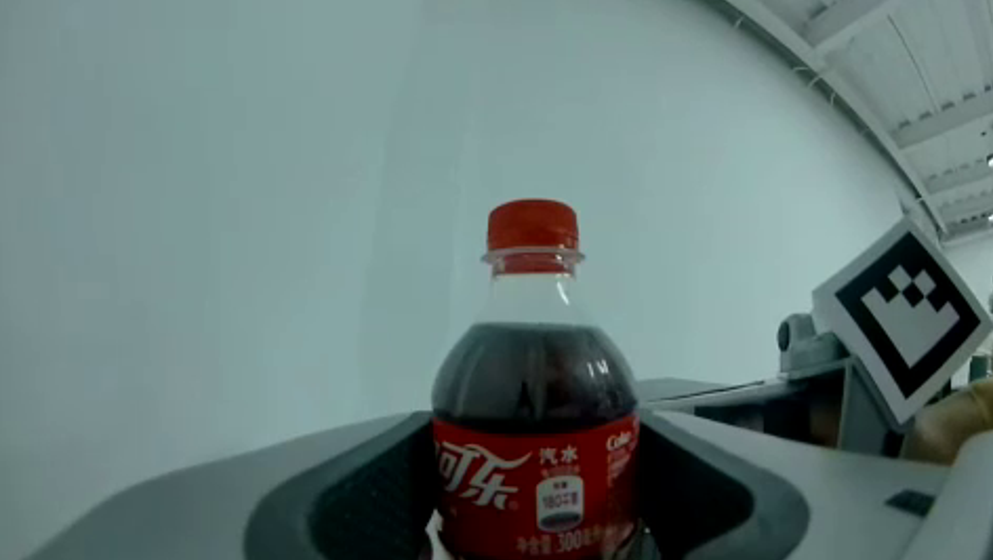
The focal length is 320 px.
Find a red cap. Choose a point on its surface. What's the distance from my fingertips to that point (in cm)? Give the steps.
Where the fingertips would meet: at (547, 405), depth: about 11.0 cm
Red cap: at (533, 222), depth: about 10.6 cm
Forward = object depth - fingertip depth = 10.6 - 11.0 = -0.4 cm
Right of the fingertips: about -0.5 cm
Down from the fingertips: about -6.6 cm
Distance = sqrt(forward^2 + right^2 + down^2) = sqrt((-0.4)^2 + (-0.5)^2 + (-6.6)^2) = 6.6 cm
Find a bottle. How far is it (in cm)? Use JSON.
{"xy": [533, 394], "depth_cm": 8.4}
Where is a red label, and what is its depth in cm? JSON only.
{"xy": [524, 500], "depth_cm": 7.5}
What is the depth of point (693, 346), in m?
0.762
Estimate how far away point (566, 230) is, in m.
0.108
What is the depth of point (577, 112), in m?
0.785
